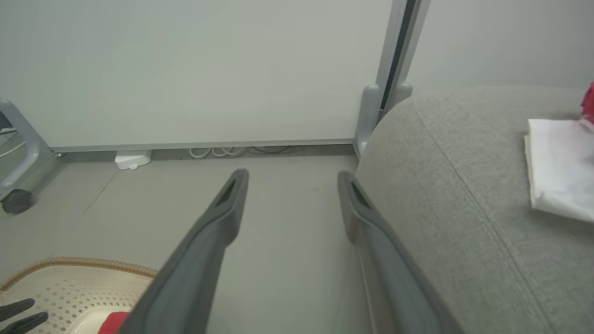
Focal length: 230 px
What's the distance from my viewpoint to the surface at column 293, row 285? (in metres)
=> 0.434
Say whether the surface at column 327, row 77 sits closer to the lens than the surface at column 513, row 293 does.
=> nope
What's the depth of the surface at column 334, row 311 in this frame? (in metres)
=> 0.401
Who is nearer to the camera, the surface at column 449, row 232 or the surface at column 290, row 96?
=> surface at column 449, row 232
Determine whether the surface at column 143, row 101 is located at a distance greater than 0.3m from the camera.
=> yep
